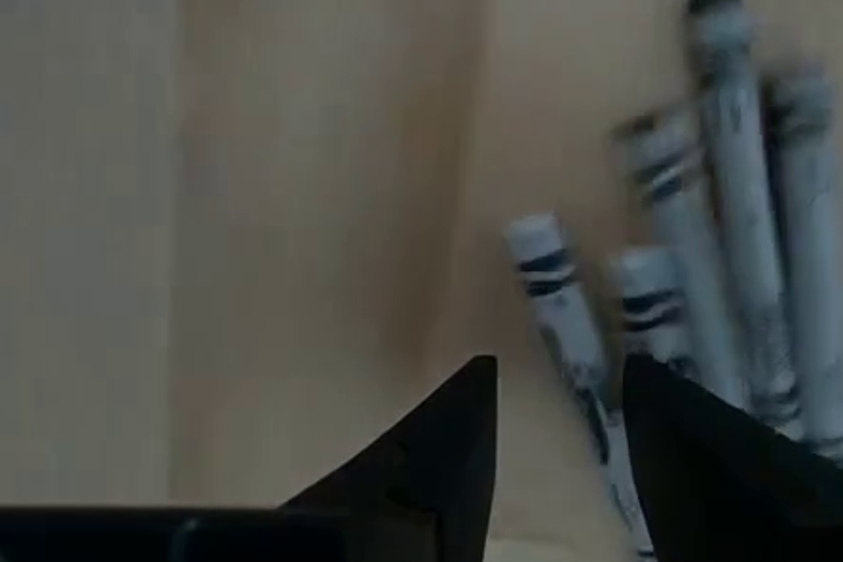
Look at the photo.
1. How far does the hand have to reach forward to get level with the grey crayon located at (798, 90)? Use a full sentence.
Looking down the gripper's axis, the fingertips are behind the grey crayon located at (798, 90) by 0.3 inches.
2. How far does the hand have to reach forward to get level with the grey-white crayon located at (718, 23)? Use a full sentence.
Looking down the gripper's axis, the fingertips are behind the grey-white crayon located at (718, 23) by 0.5 inches.
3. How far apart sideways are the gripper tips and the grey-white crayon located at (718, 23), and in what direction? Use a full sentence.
The lateral offset of the grey-white crayon located at (718, 23) from the gripper fingertips is 0.9 inches to the right.
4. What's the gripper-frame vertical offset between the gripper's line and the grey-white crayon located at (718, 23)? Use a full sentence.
The gripper's vertical error to the grey-white crayon located at (718, 23), expressed in its own frame, is 2.3 inches up.
